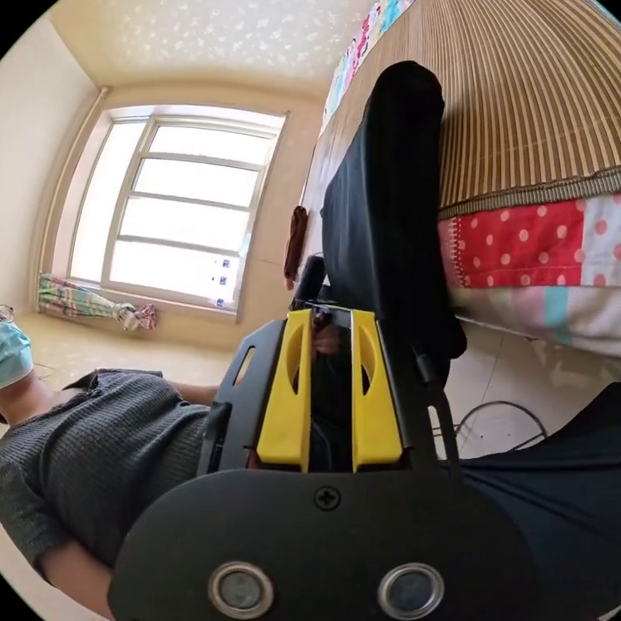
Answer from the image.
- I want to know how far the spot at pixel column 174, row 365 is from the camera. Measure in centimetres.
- approx. 152 centimeters
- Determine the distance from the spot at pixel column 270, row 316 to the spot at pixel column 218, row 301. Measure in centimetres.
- approx. 47 centimeters
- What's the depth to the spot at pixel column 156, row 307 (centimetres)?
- approx. 174 centimeters
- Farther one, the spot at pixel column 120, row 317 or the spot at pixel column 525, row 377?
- the spot at pixel column 120, row 317
